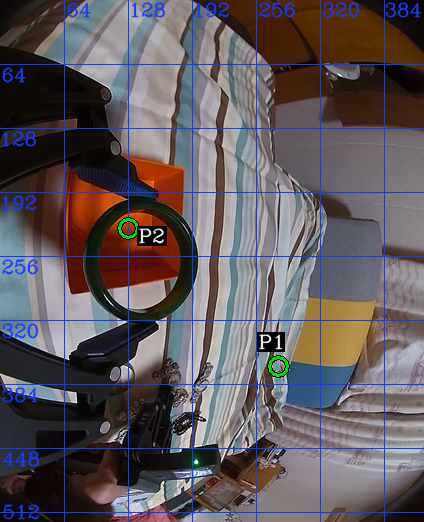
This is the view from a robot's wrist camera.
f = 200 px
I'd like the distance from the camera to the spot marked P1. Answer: The spot marked P1 is at a depth of 36.4 inches.
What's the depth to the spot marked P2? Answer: In this image, the depth of the spot marked P2 is roughly 7.7 inches.
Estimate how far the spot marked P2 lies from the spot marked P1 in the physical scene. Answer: The vector from the spot marked P1 to the spot marked P2 has a length of 41.7 inches.
